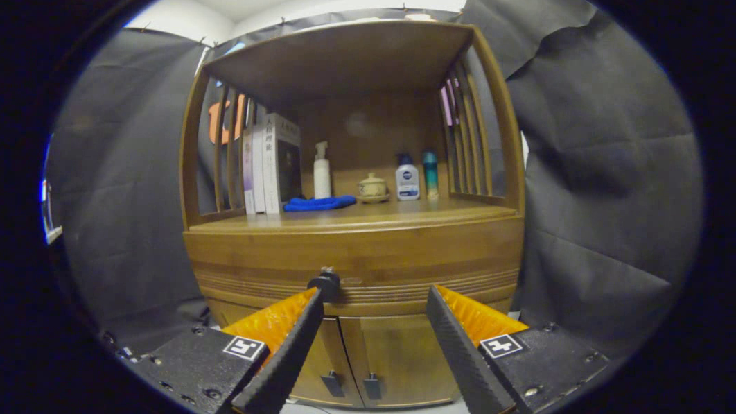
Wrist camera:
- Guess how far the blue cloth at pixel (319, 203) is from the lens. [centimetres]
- 48.6cm.
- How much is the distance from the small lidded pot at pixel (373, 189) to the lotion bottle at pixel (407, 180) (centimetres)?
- 9.6cm.
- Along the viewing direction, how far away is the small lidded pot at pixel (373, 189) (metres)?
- 0.548m.
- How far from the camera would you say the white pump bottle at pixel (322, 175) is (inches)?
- 22.5in.
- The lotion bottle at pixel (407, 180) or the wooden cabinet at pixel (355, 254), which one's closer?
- The wooden cabinet.
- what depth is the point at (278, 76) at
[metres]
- 0.399m.
